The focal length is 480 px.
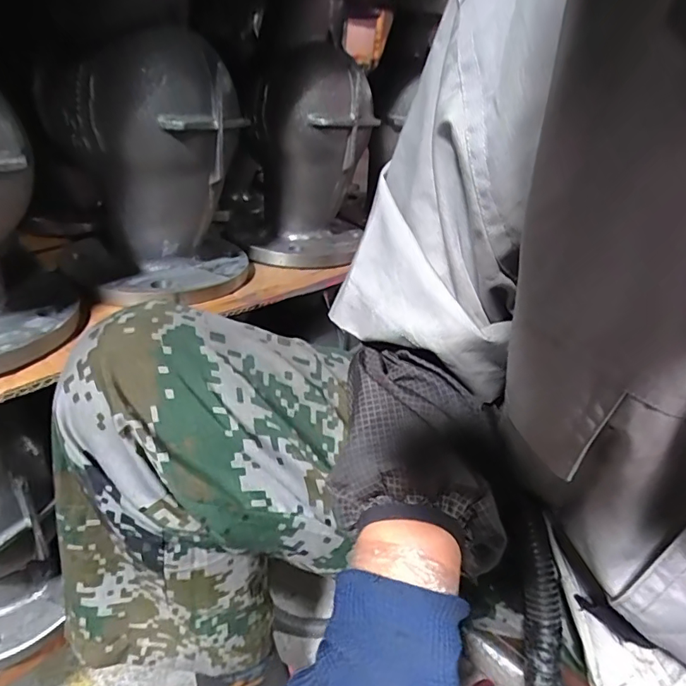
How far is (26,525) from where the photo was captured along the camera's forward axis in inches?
15.30

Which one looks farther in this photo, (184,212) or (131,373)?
(184,212)

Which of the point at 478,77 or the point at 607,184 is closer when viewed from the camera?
the point at 607,184

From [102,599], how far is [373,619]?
10.73 inches

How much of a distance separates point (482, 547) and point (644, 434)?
11.8 cm

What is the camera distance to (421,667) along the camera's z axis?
204mm

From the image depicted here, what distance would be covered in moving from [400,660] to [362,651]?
1.7 cm

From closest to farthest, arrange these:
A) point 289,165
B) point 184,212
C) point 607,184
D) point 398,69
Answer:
point 607,184, point 184,212, point 289,165, point 398,69

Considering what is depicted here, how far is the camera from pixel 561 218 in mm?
172

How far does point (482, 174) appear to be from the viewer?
195 mm

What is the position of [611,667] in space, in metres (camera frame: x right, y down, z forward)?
(0.142, 0.171, 0.254)

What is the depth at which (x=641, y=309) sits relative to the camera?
161 millimetres

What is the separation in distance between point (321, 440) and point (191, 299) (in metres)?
0.190

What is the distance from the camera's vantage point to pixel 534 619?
0.295 meters

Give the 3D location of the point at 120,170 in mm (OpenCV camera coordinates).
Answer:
(-167, -130, 362)

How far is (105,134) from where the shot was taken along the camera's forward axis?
0.344 m

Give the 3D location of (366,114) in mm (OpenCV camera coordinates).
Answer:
(24, -236, 496)

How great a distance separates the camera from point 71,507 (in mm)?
349

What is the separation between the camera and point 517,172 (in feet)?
0.612

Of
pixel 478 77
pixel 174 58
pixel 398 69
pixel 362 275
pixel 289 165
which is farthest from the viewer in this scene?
pixel 398 69

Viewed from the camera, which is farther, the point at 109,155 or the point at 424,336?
the point at 109,155

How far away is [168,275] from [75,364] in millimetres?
167

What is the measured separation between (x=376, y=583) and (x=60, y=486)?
0.245 metres
